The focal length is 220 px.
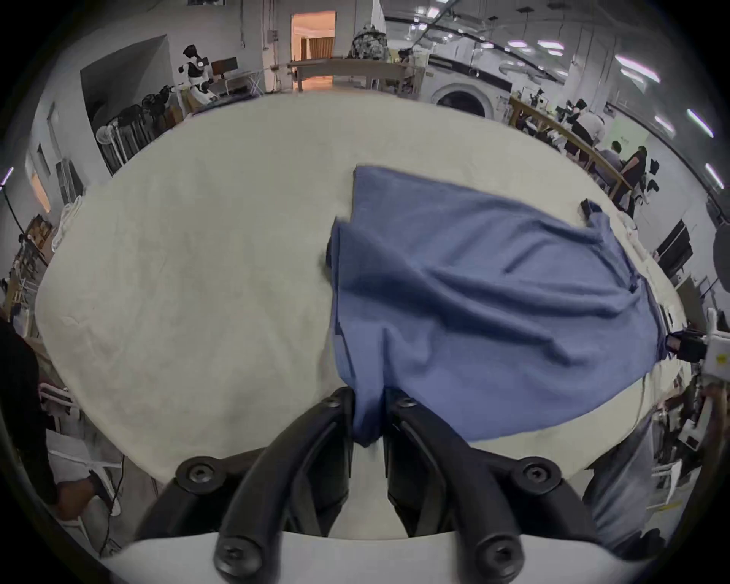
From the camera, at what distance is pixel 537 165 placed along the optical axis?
0.42 m

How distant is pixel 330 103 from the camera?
18.88 inches

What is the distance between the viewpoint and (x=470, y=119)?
60.1 cm

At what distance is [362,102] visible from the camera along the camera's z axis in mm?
509

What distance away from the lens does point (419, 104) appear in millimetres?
607

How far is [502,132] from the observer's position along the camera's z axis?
569 millimetres

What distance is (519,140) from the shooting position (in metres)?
0.57
